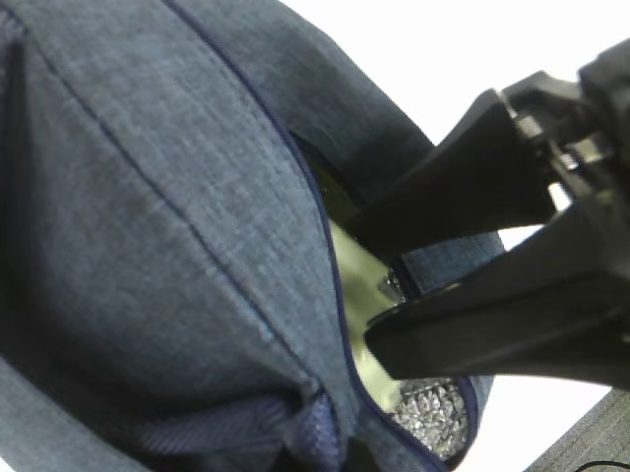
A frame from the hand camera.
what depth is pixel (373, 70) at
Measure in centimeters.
~39.9 cm.
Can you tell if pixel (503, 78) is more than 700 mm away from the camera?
No.
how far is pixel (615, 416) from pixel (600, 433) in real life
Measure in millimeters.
~71 mm.
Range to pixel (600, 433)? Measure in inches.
~50.8 in.
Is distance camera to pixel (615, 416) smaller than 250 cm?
Yes.
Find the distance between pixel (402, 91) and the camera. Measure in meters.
~0.405 m.
